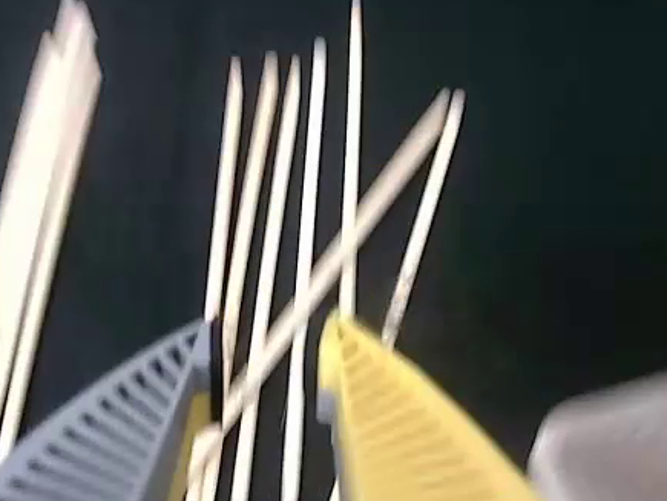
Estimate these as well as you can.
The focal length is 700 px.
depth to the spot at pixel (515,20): 0.32 m
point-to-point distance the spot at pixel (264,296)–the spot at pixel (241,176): 0.05 m
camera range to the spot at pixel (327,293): 0.27 m
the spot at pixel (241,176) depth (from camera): 0.29 m
